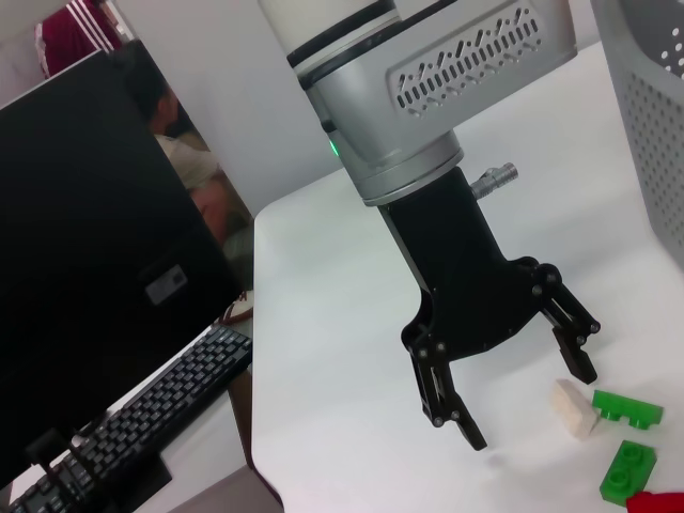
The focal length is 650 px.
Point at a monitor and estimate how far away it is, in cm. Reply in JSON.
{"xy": [97, 246], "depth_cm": 70.5}
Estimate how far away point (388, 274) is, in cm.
54.5
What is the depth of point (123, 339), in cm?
76.2
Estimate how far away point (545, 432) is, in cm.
36.3
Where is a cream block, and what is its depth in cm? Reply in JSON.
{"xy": [576, 408], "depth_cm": 36.4}
